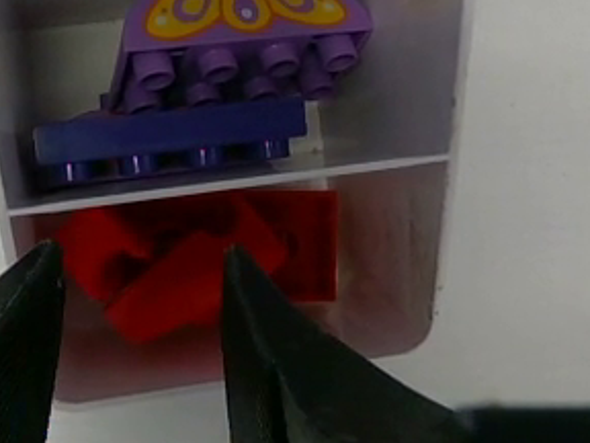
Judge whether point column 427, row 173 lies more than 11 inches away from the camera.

no

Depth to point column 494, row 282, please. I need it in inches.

It's about 11.0 inches away.

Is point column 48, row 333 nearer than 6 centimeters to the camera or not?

no

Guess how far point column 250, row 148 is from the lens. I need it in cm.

It's about 19.2 centimeters away.

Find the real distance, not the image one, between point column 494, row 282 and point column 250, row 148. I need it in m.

The distance is about 0.120 meters.

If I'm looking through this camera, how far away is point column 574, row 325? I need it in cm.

About 28.7 centimeters from the camera.

